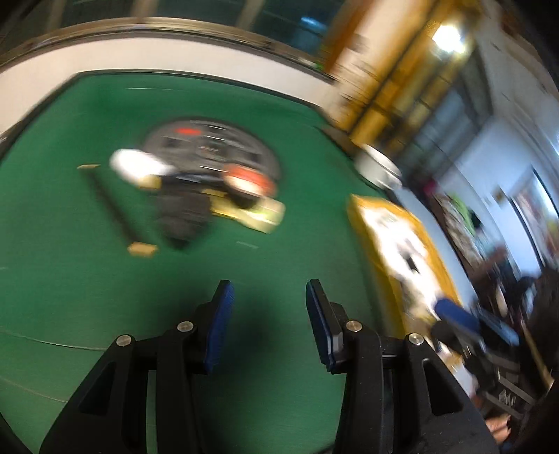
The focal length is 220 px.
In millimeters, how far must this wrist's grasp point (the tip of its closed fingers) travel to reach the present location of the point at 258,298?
73

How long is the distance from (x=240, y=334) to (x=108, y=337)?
0.373 ft

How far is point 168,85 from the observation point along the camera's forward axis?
0.408m

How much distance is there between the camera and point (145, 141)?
26.0 cm

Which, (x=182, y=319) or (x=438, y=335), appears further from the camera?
(x=182, y=319)

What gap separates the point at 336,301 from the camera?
0.229 metres

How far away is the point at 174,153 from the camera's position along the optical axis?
0.266 meters

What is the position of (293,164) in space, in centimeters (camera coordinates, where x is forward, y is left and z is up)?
(36.9, -4.3, 11.6)

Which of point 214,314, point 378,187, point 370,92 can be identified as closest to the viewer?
point 214,314

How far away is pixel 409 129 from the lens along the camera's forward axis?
1384mm

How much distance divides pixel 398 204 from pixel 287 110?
40.2 cm

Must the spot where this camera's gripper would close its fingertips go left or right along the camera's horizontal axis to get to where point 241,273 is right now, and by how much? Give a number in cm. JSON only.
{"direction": "left", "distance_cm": 2.6}

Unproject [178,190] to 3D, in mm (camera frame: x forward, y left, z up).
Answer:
(197, 90, 39)

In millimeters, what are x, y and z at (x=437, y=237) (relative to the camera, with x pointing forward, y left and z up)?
(2576, -2598, -111)

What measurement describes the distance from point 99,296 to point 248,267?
14.7cm

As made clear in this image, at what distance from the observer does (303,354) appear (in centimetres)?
17.7

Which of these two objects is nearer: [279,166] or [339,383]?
[339,383]

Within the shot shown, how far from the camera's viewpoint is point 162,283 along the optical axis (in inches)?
6.57

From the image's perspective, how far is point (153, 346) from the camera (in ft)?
0.220

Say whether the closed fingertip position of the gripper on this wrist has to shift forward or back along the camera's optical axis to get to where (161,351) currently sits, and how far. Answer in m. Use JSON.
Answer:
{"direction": "back", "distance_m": 0.070}

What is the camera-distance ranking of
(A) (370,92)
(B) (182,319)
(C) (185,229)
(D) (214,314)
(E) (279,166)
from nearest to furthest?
(D) (214,314) < (B) (182,319) < (C) (185,229) < (E) (279,166) < (A) (370,92)

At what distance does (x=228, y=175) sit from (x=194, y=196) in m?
0.043

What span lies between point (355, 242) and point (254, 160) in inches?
7.94

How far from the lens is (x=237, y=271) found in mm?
205

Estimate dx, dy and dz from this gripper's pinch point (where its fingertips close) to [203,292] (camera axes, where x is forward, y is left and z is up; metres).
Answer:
(0.048, 0.057, -0.020)

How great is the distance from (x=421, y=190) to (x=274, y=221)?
4.161m

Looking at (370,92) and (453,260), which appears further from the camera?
(453,260)
